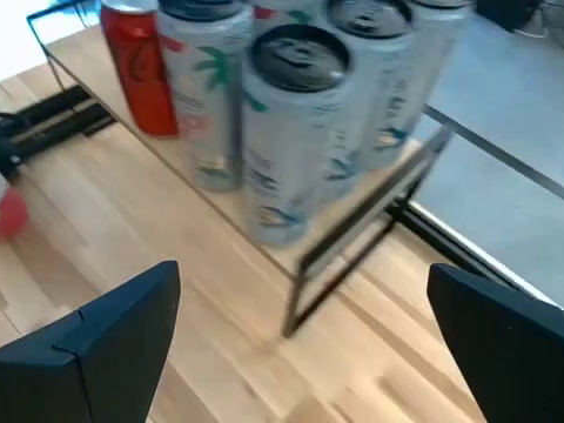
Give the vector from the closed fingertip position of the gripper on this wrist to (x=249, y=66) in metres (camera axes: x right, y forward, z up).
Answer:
(-0.025, 0.077, 0.090)

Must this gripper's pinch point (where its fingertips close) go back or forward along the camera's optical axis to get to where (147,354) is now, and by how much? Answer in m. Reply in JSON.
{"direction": "back", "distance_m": 0.026}

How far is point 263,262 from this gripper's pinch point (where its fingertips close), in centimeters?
35.3

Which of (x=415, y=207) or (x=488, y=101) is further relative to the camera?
(x=488, y=101)

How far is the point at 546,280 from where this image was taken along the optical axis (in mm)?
1446

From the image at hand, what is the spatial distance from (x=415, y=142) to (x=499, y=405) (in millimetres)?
313

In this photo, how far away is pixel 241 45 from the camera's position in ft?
0.739

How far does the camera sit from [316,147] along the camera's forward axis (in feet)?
0.693

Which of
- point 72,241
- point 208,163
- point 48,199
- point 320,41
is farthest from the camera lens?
point 48,199

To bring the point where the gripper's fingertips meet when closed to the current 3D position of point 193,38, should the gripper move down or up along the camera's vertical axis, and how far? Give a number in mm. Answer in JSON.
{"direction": "up", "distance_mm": 116}

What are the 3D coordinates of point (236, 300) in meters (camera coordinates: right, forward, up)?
(-0.051, 0.430, -0.100)

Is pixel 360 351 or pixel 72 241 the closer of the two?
pixel 360 351

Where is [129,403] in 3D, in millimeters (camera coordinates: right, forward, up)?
(-31, 76, -39)

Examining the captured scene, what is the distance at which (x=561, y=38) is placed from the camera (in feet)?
7.694

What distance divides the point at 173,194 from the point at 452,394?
39.9 cm

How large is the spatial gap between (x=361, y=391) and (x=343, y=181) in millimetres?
224

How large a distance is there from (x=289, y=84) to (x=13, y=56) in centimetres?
73.6

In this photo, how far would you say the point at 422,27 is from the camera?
237mm

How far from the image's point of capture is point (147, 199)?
497 millimetres

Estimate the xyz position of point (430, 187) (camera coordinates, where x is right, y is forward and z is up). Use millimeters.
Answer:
(642, 1652, 105)

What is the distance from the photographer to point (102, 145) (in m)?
0.542

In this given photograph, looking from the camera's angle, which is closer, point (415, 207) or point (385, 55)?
point (385, 55)

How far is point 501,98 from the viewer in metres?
2.032

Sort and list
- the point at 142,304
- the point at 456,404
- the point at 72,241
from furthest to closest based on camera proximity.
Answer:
the point at 72,241 > the point at 456,404 > the point at 142,304

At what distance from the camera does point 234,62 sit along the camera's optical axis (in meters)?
0.229

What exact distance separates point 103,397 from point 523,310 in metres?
0.081

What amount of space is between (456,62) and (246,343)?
7.492 ft
